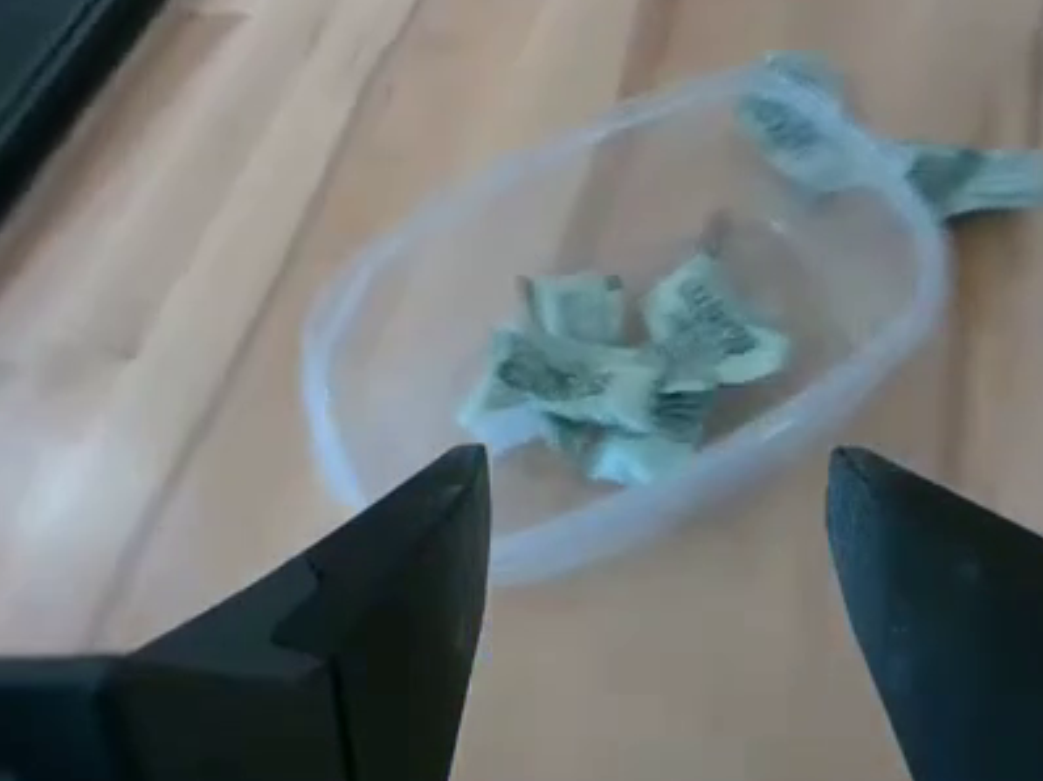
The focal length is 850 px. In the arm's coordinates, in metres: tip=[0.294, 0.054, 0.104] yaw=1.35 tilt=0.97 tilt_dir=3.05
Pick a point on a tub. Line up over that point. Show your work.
Tub: pixel (368, 368)
Spot straight below the gripper: (710, 673)
Gap right in the image ≈ -0.095 m
Gap up in the image ≈ 0.090 m
Image right, in the arm's axes = (cos(yaw), sin(yaw)) = (cos(1.35), sin(1.35)) = (0.219, 0.976)
Image up, in the arm's axes = (-sin(yaw), cos(yaw)) = (-0.976, 0.219)
Move = gap right × image right + gap up × image up = -0.095 × (0.219, 0.976) + 0.090 × (-0.976, 0.219) = (-0.109, -0.073) m
New position = tip + move = (0.294, 0.054) + (-0.109, -0.073) = (0.185, -0.019) m
Length of the move = √((-0.109)² + (-0.073)²) = 0.131 m
Lined up to begin with (within 0.02 m)? 0.131 ≥ 0.02, so no
